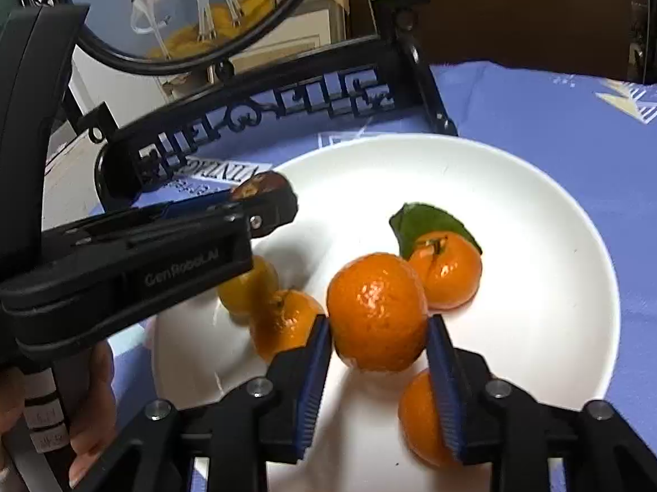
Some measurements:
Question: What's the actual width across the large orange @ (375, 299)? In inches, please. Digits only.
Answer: 1.3

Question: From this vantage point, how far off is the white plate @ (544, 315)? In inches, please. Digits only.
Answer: 6.3

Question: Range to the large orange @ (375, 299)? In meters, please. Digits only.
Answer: 0.107

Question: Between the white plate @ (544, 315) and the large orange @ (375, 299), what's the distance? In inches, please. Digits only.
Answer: 4.1

